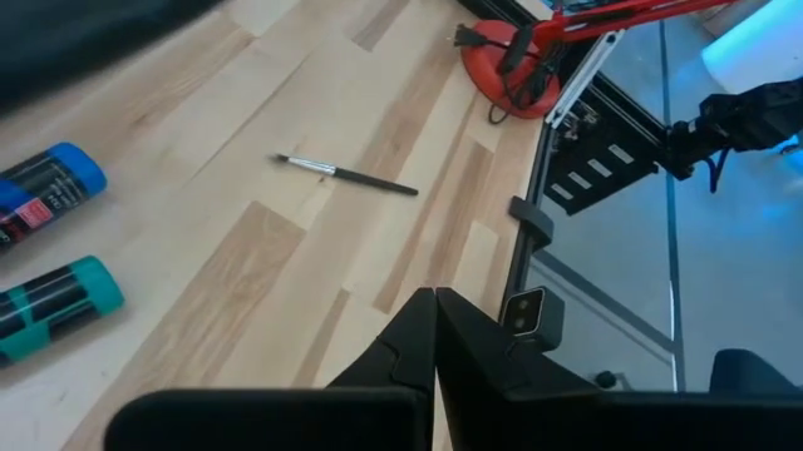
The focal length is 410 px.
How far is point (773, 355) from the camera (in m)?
2.25
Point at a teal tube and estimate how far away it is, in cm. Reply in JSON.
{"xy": [70, 296], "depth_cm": 20.5}
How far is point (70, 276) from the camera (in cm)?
20.8
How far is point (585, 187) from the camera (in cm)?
72.7
